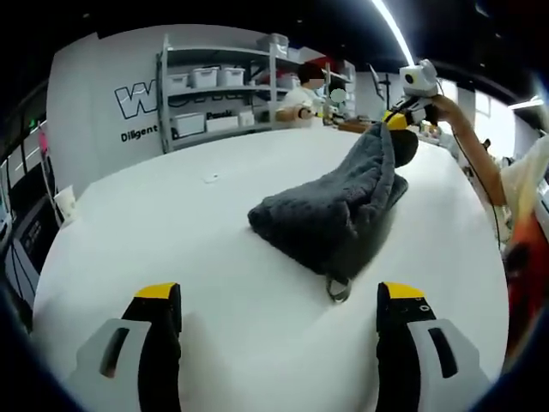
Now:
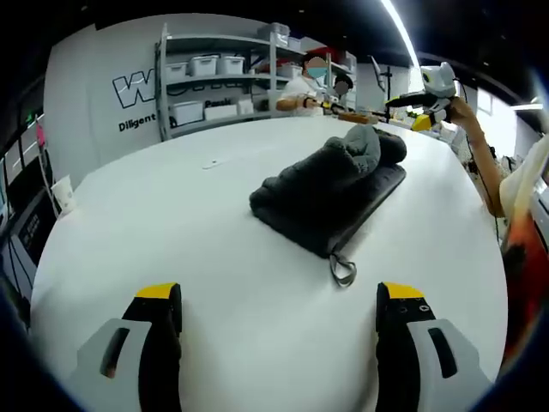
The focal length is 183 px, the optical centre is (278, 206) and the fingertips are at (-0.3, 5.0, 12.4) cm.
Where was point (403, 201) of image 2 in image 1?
[405, 211]
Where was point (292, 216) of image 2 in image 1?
[291, 232]
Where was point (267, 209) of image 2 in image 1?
[266, 226]
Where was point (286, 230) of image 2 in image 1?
[285, 246]
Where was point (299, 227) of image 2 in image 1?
[298, 243]
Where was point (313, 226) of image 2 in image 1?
[312, 241]
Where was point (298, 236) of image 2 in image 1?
[297, 252]
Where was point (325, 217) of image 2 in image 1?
[324, 233]
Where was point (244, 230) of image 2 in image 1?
[243, 245]
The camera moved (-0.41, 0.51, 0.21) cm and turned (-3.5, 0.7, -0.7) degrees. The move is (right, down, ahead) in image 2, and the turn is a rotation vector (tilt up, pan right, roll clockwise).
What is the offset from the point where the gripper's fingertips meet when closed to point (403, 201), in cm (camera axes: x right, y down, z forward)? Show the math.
Same point in image 1: (405, 211)
Lens distortion: too large to triangulate
Estimated depth ≈ 24.2 cm
Right of the camera ≈ 20.1 cm
Down from the camera ≈ -0.8 cm
From the fingertips = (right, down, depth) - fingertips = (20.1, -0.8, 24.2) - (-0.3, 5.0, 12.4) = (20.4, -5.8, 11.8) cm
Is that point where the fingertips would close? no
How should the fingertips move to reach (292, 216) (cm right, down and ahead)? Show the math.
Same point in image 1: (291, 232)
Lens distortion: small
With the camera's turn undone = (291, 232) rotated by (3.5, -0.7, 0.7) degrees = (288, 221)
Shift in y = 221 - 216 = 5 px, too small to triangulate
Estimated depth ≈ 18.9 cm
Right of the camera = (x - centre x) * depth / focal length = (292 - 278) * 18.9 / 183 = 1.4 cm
Down from the camera = (y - centre y) * depth / focal length = (216 - 206) * 18.9 / 183 = 1.0 cm
From the fingertips = (right, down, depth) - fingertips = (1.4, 1.0, 18.9) - (-0.3, 5.0, 12.4) = (1.7, -4.0, 6.5) cm
Is that point where the fingertips would close? no
